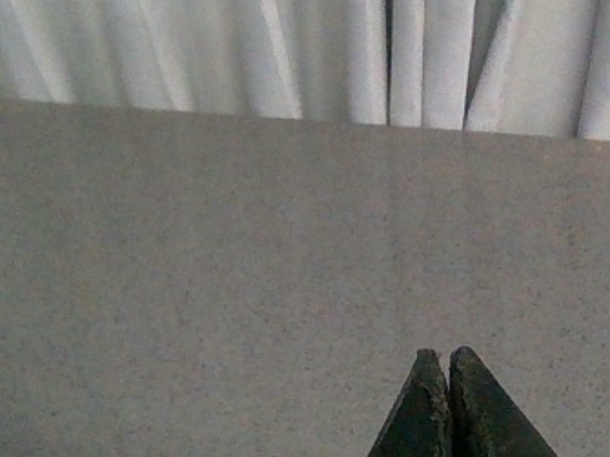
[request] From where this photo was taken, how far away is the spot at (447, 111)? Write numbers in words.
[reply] sixty-six centimetres
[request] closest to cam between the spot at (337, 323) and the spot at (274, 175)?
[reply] the spot at (337, 323)
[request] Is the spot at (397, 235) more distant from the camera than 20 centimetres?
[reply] yes
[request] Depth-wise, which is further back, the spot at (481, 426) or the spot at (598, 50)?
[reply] the spot at (598, 50)
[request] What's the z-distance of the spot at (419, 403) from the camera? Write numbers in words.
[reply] eight centimetres
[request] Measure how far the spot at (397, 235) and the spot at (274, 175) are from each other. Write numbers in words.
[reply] fifteen centimetres
